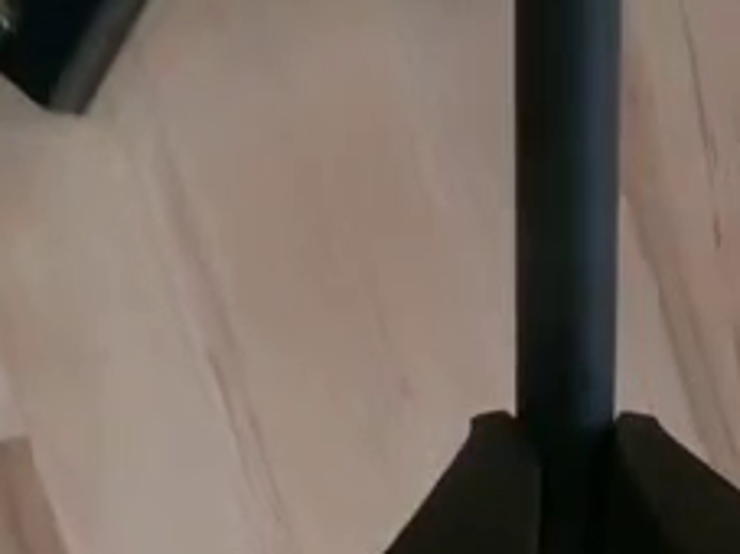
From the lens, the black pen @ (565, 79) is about 9.6 centimeters away.
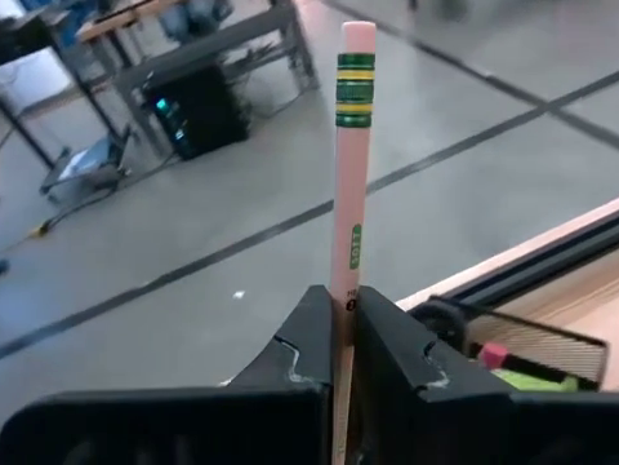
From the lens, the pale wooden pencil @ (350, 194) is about 9.2 centimeters away.
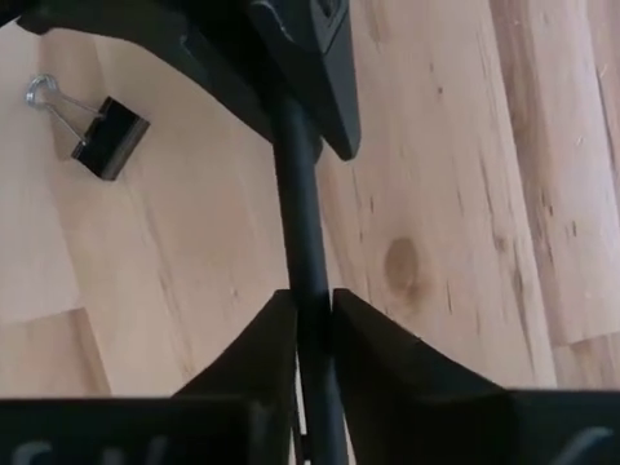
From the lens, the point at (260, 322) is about 8.4 centimeters away.
